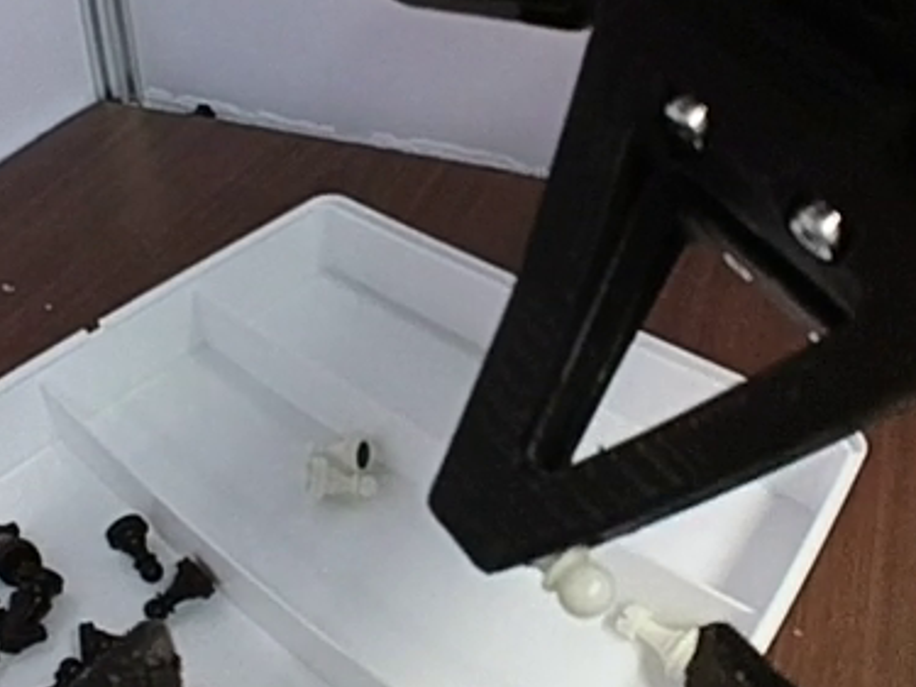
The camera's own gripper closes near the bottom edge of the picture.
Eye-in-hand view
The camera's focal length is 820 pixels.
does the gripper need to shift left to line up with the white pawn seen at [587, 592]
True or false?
false

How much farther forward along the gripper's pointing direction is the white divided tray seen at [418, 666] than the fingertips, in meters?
approximately 0.096 m

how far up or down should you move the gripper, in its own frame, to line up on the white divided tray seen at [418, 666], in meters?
0.129 m down

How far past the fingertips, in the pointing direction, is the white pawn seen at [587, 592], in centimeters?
approximately 1.4 cm

